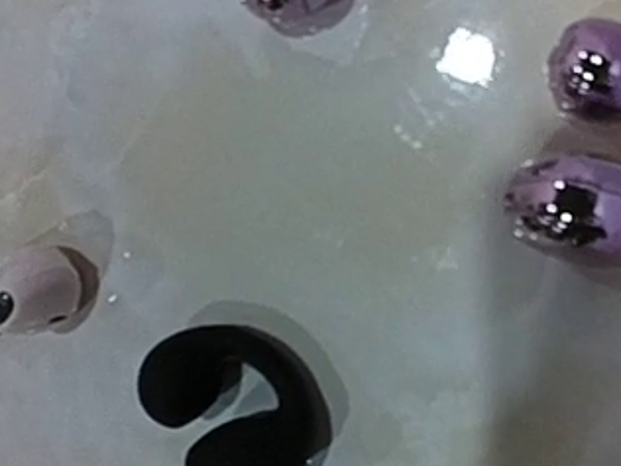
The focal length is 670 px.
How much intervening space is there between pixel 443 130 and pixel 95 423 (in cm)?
7.5

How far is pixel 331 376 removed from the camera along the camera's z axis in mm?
93

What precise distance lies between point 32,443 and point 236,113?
0.072 meters

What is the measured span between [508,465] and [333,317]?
3.2 centimetres

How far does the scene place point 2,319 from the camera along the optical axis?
9.4cm

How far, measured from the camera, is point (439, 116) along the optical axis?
0.279 ft

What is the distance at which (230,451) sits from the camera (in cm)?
8.8

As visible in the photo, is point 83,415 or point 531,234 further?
point 83,415

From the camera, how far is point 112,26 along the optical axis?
0.101 metres

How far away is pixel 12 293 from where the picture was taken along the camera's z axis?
92 mm

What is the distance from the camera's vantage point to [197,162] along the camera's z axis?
0.319ft

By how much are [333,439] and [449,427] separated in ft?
0.056

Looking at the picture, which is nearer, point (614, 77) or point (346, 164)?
point (614, 77)

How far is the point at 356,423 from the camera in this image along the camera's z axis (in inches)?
3.64

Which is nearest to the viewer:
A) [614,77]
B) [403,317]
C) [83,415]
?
[614,77]

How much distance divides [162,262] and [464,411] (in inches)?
1.95

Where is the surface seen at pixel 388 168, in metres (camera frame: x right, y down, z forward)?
(0.010, -0.009, 0.088)

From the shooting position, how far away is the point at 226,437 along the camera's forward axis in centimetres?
8.9

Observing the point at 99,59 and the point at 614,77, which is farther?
the point at 99,59

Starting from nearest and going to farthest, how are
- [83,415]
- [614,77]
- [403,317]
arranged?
[614,77] < [403,317] < [83,415]

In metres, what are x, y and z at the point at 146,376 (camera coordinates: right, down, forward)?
(-0.024, 0.020, 0.093)

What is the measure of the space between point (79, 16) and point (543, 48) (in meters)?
0.072

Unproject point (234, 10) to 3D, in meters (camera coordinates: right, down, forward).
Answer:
(-0.012, -0.032, 0.093)
